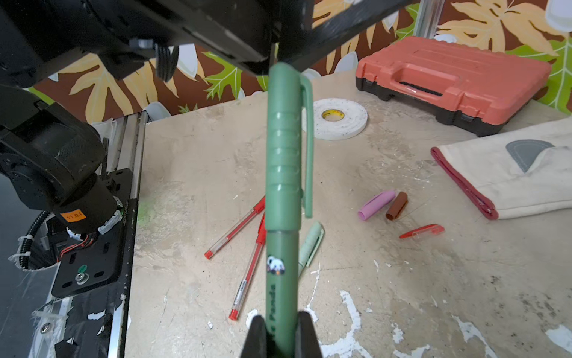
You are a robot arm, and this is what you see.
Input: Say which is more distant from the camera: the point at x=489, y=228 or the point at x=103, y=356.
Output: That would be the point at x=489, y=228.
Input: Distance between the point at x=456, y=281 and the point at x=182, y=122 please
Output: Roughly 20.3 inches.
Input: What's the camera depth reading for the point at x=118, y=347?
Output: I'd say 9.4 inches.
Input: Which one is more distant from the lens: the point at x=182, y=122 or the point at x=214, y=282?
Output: The point at x=182, y=122 is further.
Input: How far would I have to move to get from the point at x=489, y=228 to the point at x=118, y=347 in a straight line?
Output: Around 16.5 inches, point to point.
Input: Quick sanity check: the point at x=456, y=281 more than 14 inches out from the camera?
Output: Nope.
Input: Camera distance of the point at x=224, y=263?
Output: Maybe 11.6 inches.
